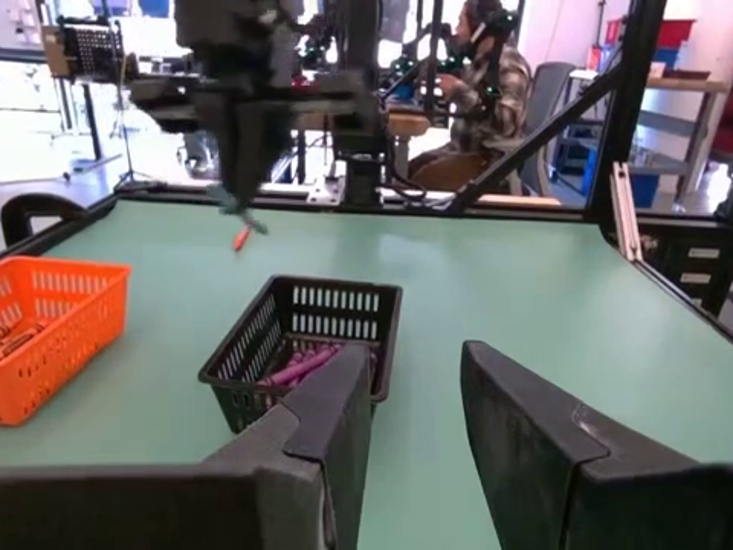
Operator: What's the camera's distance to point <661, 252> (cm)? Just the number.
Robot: 80.2
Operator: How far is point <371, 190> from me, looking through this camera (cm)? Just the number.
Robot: 75.3
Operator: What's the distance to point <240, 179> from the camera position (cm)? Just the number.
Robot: 35.4
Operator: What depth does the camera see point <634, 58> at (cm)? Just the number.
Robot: 65.5
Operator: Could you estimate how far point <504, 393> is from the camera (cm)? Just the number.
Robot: 7.9
